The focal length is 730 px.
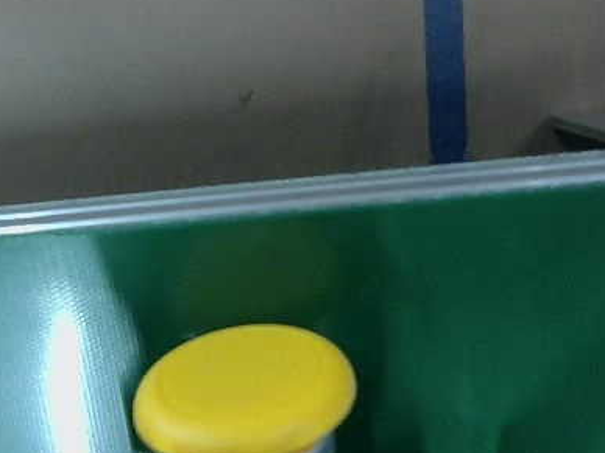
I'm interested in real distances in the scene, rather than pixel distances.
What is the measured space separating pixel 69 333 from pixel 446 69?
0.402 feet

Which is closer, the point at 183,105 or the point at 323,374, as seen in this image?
the point at 323,374

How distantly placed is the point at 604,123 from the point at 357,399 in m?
0.098

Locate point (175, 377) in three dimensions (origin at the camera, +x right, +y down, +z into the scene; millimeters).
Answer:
(-23, 28, 132)

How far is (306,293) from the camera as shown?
5.72 inches

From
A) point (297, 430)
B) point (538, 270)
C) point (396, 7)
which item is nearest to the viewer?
point (297, 430)

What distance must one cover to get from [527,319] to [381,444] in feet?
0.129

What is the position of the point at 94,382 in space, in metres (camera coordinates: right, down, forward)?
(-0.044, 0.033, 0.151)

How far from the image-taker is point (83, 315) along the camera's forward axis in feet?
0.483

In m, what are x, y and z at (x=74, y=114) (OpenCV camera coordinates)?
(-0.067, -0.033, 0.207)

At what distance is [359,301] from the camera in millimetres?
146

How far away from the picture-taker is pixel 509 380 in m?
0.149

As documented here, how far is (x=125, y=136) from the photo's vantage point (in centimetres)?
20.9

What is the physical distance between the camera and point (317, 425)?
0.125 metres

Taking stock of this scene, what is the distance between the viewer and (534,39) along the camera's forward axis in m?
0.201

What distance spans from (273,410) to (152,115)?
112 mm

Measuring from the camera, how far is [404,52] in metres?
0.202

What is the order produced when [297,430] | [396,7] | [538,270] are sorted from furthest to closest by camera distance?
[396,7]
[538,270]
[297,430]

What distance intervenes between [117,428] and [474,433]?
0.075m

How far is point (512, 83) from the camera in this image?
0.203 m

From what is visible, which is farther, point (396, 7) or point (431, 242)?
point (396, 7)

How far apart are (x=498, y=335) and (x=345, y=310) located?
3.0 cm

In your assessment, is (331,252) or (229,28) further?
(229,28)
